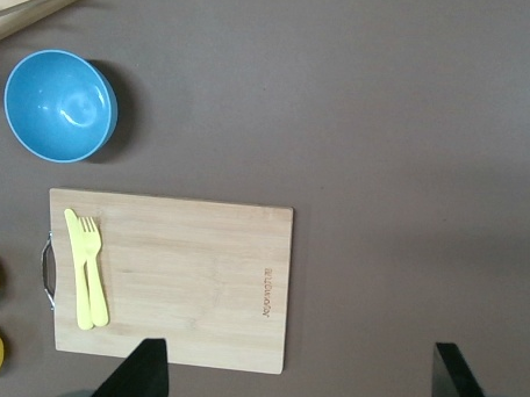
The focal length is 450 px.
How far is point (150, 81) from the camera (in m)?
0.581
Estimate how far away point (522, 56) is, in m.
0.556
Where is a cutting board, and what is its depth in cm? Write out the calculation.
Pixel: (194, 271)
Opposite edges: (56, 271), (287, 291)
Size in pixels = sqrt((287 - 56)**2 + (291 - 271)**2) = 232 px
Actual size ~ 32.2 cm
Distance from the camera = focal length * actual size / size in pixels = 450 * 32.2 / 232 = 62.5 cm
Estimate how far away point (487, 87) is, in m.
0.565
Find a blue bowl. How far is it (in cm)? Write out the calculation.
Pixel: (61, 102)
Opposite edges: (21, 143), (95, 69)
Size in pixels = sqrt((95 - 21)**2 + (143 - 69)**2) = 105 px
Actual size ~ 13.0 cm
Distance from the camera = focal length * actual size / size in pixels = 450 * 13.0 / 105 = 55.7 cm
